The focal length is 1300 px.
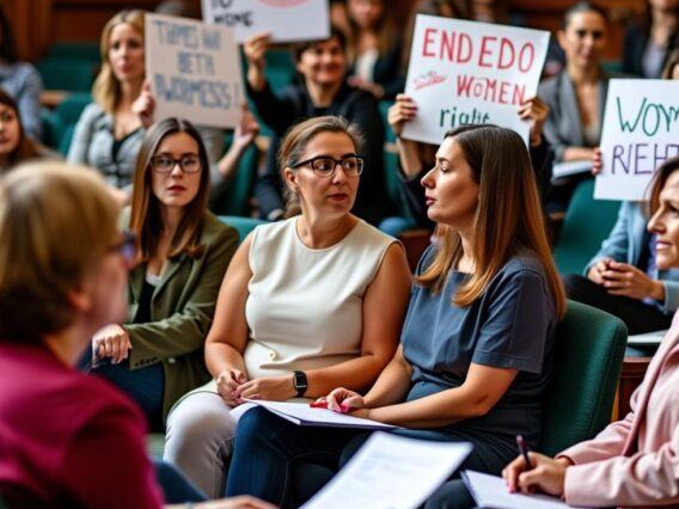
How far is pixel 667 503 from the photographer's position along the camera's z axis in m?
2.25

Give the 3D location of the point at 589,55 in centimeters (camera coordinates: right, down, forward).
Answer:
(98, -78, 508)

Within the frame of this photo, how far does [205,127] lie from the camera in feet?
15.9

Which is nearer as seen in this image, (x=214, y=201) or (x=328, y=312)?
(x=328, y=312)

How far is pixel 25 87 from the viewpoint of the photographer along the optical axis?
5.74 metres

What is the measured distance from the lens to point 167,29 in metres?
4.56

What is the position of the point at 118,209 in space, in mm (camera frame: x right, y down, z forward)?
(-282, -57, 1655)

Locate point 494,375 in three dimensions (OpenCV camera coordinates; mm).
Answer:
(316, 248, 2666)

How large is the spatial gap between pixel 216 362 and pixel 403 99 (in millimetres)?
1102

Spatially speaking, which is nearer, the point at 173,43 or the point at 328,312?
the point at 328,312

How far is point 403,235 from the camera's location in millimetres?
4191

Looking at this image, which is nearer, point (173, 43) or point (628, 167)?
point (628, 167)

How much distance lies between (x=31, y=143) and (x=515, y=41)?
76.2 inches

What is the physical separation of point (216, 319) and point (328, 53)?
1792 mm

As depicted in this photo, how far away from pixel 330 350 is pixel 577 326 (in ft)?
2.25

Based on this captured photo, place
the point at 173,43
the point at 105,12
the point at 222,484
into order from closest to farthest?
the point at 222,484 → the point at 173,43 → the point at 105,12

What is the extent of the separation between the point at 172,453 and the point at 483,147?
3.28ft

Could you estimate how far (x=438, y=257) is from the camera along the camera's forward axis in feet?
9.73

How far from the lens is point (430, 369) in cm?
285

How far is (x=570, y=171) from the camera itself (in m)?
4.57

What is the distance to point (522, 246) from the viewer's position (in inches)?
110

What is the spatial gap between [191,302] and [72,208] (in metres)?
1.91

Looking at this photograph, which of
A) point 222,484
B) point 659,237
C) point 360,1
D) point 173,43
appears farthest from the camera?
point 360,1
